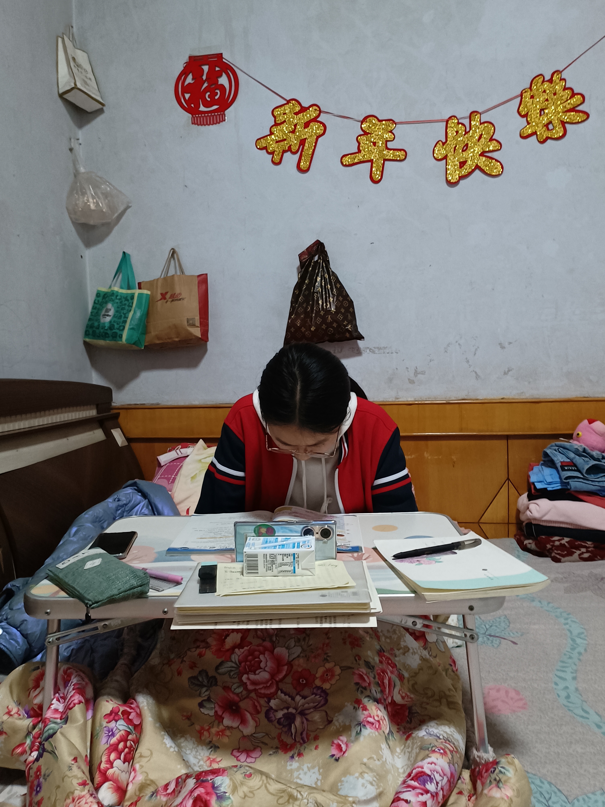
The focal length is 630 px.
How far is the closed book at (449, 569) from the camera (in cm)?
99.0
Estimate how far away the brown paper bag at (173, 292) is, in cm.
212.0
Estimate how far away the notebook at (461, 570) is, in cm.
99.0
